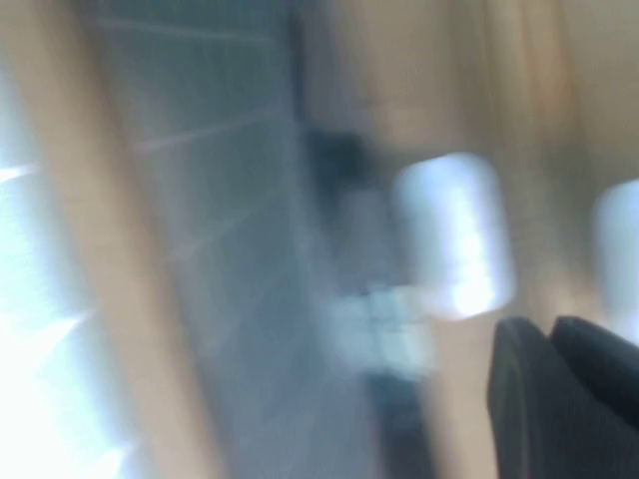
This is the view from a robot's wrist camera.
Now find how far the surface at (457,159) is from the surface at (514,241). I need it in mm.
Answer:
24mm
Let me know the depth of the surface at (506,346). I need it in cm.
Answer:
10.2cm
